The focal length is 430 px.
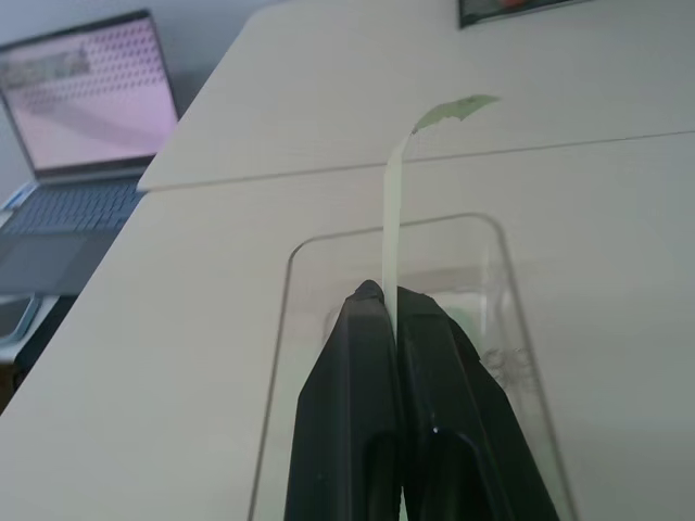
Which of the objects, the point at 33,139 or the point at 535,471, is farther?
the point at 33,139

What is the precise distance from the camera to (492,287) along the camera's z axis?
233 millimetres

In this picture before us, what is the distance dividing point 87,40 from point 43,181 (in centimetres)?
33.7

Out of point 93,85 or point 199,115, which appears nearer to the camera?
point 199,115

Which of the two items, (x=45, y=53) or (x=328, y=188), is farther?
(x=45, y=53)

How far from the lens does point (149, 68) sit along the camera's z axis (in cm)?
69.8

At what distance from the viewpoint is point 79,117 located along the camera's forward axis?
78.4 cm

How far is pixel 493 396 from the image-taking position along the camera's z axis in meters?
0.065

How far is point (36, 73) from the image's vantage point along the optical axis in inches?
30.22

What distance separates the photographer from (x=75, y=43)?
0.718 metres

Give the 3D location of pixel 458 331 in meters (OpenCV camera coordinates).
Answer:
(0.020, 0.012, 0.076)

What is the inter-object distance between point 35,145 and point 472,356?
1.045m

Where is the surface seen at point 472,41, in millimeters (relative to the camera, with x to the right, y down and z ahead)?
(123, -218, 415)

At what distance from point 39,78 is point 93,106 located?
0.119 meters

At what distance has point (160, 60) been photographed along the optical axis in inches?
27.00

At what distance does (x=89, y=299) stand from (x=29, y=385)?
69mm

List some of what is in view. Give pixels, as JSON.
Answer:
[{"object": "green note", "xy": [393, 206]}]

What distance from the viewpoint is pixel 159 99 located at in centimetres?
71.8
